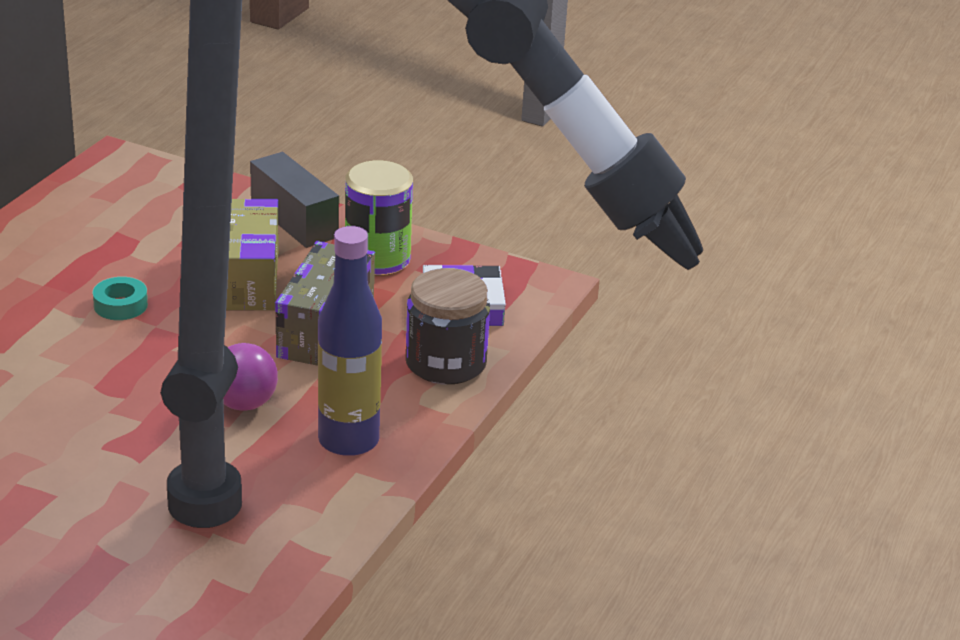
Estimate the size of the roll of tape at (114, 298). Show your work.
True span ≈ 5.5 cm
Edges: (93, 300), (146, 296)
Span in the image = √((146 − 93)² + (300 − 296)²) = 53 px
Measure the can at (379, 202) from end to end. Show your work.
True span ≈ 12.6 cm
Edges: (379, 161), (379, 275)
Span in the image = 275 − 161 = 114 px
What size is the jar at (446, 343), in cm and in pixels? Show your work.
True span ≈ 11.9 cm
Edges: (445, 384), (450, 268)
Span in the image = √((450 − 445)² + (384 − 268)²) = 116 px
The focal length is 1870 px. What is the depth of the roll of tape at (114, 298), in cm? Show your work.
Depth = focal length × true span ÷ span in the image = 1870 × 5.5 ÷ 53 = 194.1 cm
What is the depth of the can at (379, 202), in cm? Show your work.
Depth = focal length × true span ÷ span in the image = 1870 × 12.6 ÷ 114 = 206.7 cm
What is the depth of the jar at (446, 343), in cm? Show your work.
Depth = focal length × true span ÷ span in the image = 1870 × 11.9 ÷ 116 = 191.8 cm
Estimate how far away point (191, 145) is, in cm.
149.8
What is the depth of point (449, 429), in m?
1.847
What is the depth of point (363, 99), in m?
3.788
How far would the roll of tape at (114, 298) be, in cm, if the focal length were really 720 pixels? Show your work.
Depth = focal length × true span ÷ span in the image = 720 × 5.5 ÷ 53 = 74.7 cm
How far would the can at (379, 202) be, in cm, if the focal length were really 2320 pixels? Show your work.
Depth = focal length × true span ÷ span in the image = 2320 × 12.6 ÷ 114 = 256.4 cm
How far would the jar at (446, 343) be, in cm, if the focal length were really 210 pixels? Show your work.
Depth = focal length × true span ÷ span in the image = 210 × 11.9 ÷ 116 = 21.5 cm
